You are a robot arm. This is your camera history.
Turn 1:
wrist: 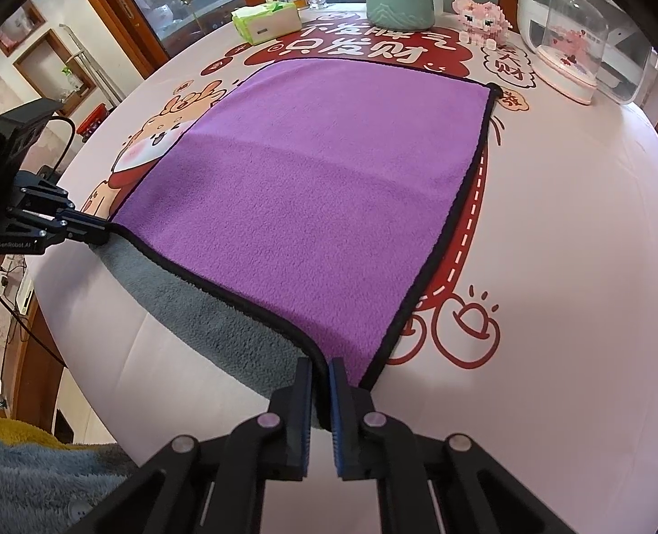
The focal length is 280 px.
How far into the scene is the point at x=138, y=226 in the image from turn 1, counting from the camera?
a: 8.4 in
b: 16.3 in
a
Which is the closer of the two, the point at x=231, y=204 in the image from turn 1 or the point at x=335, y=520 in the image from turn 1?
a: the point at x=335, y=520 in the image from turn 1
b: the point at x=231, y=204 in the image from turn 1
a
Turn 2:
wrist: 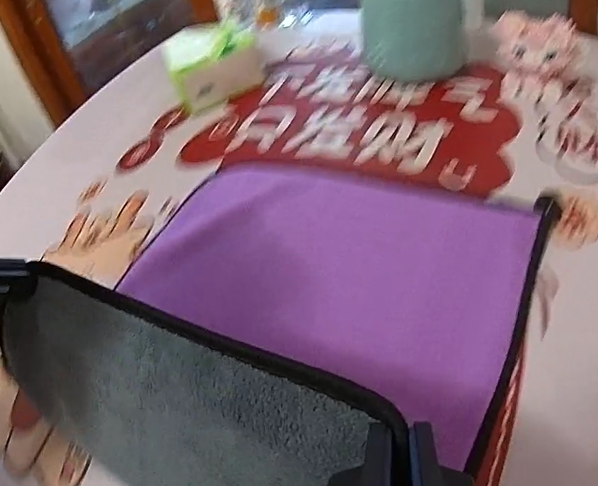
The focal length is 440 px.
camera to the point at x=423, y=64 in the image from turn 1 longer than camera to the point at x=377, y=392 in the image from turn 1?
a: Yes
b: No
a
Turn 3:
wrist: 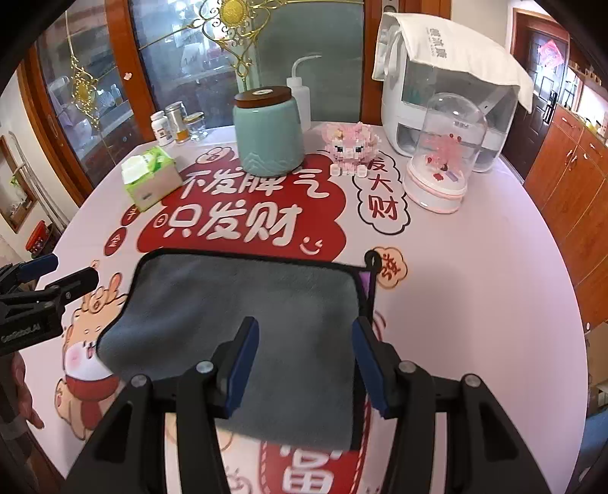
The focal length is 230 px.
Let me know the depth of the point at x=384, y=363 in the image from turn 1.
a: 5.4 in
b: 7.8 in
a
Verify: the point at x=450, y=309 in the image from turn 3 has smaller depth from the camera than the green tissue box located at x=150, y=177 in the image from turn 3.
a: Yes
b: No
a
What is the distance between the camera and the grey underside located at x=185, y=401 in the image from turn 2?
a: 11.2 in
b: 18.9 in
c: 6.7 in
c
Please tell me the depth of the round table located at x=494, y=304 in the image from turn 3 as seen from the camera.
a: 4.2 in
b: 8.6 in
b
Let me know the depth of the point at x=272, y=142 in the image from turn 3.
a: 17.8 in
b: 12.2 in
b
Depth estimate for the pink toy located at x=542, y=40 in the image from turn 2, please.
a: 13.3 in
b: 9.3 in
a
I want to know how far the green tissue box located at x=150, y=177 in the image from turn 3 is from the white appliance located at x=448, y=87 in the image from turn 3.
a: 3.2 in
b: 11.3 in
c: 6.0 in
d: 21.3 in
d
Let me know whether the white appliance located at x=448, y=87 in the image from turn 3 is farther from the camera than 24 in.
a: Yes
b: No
b
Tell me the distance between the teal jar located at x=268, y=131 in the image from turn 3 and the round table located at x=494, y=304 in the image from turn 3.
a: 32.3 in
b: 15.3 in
b
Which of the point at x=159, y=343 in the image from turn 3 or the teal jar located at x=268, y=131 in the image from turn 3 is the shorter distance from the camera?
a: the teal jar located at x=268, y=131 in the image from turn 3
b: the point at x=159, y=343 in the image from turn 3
b
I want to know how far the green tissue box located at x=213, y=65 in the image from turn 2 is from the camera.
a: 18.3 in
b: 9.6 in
a
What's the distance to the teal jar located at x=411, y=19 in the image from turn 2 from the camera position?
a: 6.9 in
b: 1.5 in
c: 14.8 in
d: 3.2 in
c
